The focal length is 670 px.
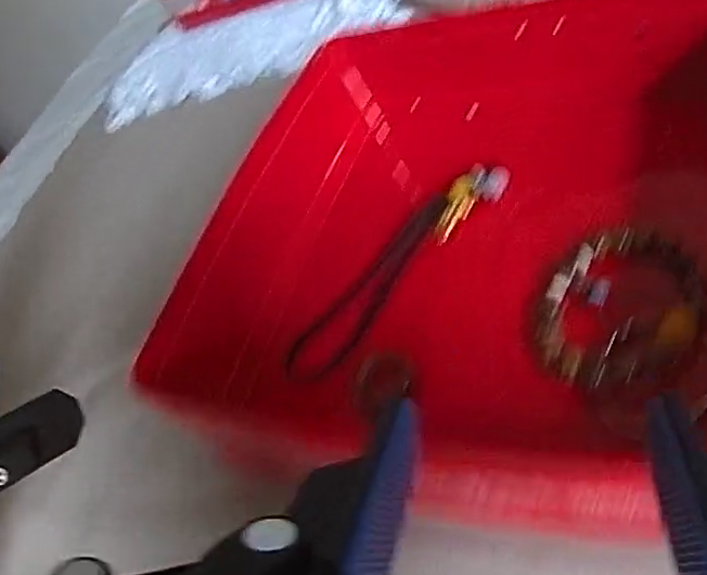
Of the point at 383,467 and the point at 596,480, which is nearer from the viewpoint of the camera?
the point at 383,467

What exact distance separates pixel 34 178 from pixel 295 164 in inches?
18.28

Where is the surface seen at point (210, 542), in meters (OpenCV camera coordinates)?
(-0.069, 0.114, 0.283)

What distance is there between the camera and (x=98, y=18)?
41.22 inches

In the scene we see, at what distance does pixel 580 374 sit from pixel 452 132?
0.179 m

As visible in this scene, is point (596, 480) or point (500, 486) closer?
point (596, 480)

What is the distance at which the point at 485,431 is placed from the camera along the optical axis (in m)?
0.251

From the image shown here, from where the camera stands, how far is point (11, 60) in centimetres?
124.1

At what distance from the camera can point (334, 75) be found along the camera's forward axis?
0.369 metres

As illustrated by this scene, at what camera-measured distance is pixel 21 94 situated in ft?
4.373

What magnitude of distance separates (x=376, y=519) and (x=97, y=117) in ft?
2.277

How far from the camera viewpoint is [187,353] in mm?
291

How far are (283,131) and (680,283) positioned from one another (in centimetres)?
21.0

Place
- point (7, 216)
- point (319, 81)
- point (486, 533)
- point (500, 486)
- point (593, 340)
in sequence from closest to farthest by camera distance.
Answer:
point (500, 486)
point (486, 533)
point (593, 340)
point (319, 81)
point (7, 216)

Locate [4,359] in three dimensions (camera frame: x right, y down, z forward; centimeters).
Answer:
(-28.0, 6.0, 47.4)

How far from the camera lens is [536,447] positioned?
23.6 centimetres

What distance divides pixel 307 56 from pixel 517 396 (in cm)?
34.4

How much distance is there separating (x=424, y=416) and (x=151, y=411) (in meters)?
0.165

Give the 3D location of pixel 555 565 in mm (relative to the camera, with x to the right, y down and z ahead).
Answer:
(64, 96, 206)

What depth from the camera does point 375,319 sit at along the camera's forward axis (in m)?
0.312

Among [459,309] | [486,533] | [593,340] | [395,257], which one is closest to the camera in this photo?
[486,533]

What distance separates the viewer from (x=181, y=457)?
0.321 m

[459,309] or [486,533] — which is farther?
[459,309]
